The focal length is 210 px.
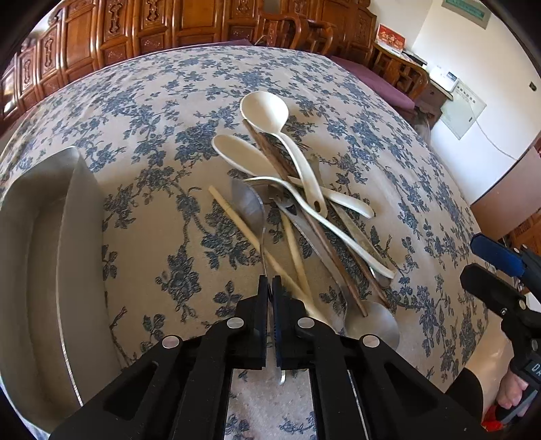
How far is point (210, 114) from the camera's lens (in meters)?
0.216

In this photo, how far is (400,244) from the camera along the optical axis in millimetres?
177

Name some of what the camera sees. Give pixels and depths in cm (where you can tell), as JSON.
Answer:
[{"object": "rectangular metal tray", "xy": [51, 237]}, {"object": "metal spoon", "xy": [249, 206], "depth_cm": 15.7}]

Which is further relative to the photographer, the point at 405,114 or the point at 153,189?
the point at 405,114

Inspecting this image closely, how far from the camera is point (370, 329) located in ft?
0.422

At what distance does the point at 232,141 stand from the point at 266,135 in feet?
0.196

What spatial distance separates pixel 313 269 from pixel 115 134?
0.265 metres

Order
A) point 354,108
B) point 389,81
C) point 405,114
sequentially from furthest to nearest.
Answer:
point 389,81 → point 405,114 → point 354,108

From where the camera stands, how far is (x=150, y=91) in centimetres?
23.4

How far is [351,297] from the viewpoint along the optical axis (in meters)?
0.142

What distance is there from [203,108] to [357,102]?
0.924ft

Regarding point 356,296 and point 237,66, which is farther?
point 237,66

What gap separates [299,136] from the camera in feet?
0.722

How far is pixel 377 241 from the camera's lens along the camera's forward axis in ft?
0.565

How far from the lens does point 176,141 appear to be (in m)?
0.186

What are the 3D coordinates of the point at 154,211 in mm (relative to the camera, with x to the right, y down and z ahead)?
(-92, -15, 147)

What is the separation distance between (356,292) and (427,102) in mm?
1618

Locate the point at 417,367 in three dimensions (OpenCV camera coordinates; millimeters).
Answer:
(132, 123, 120)
